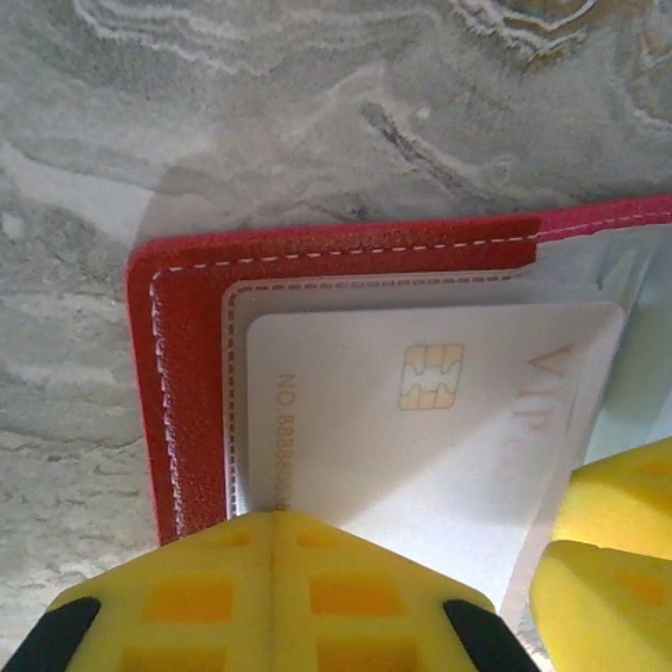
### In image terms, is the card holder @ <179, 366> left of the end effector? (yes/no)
yes

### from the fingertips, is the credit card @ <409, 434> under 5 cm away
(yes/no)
yes

